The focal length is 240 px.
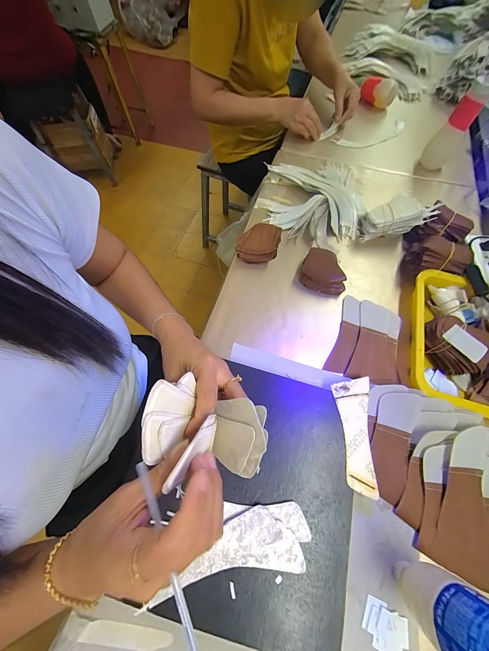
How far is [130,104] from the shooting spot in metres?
1.769

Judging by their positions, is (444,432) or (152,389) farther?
(444,432)

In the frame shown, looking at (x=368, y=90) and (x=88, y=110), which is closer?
(x=368, y=90)

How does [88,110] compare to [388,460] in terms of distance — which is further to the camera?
[88,110]

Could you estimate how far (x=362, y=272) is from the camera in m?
0.497

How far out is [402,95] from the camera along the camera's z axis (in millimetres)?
790

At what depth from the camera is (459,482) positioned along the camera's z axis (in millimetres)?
329

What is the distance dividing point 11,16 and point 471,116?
1881 millimetres

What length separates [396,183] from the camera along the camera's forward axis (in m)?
0.611

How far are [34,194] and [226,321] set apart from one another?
0.304 meters

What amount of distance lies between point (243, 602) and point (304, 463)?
164mm

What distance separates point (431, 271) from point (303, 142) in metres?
0.528

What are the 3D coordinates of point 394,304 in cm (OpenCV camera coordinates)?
(30.0, -4.3, 47.0)

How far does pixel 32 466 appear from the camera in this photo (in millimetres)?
189

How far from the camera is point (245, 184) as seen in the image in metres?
0.935

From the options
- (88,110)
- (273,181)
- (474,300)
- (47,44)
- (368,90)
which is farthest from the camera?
(88,110)

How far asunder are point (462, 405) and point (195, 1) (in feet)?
3.376

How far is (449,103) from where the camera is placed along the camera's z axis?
30.86 inches

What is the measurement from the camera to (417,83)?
2.739 feet

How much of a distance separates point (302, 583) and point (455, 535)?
0.710 feet

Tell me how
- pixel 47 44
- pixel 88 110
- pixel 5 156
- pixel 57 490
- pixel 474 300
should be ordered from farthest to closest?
pixel 88 110
pixel 47 44
pixel 474 300
pixel 57 490
pixel 5 156

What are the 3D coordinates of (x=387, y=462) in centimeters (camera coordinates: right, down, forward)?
(21.4, 20.5, 35.2)

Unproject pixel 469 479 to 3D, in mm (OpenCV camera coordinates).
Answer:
(316, 216, 329)
